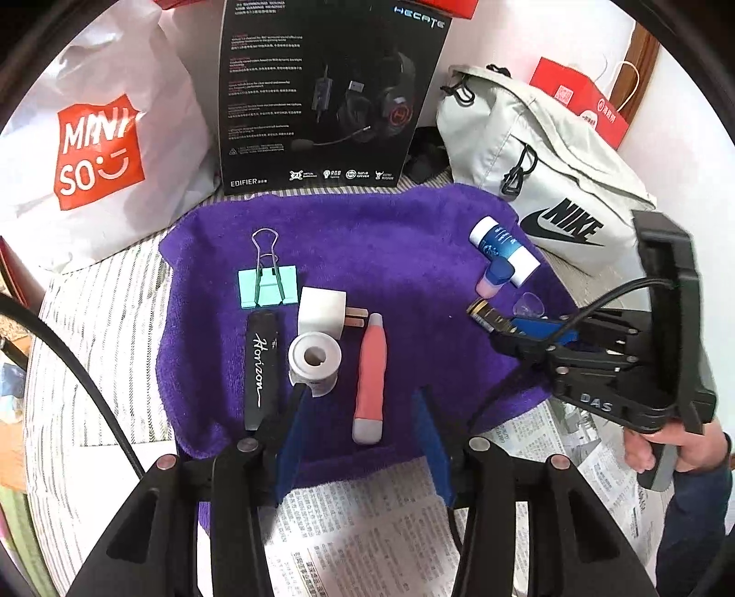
Is the measured width of the white roll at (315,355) above 6 centimetres? No.
Against the white roll, is the purple towel at (402,256) farther from or nearer to the camera? Reply farther or closer. farther
Vertical direction only, in the image: which way is the purple towel at (402,256) from the white roll, up or down? up
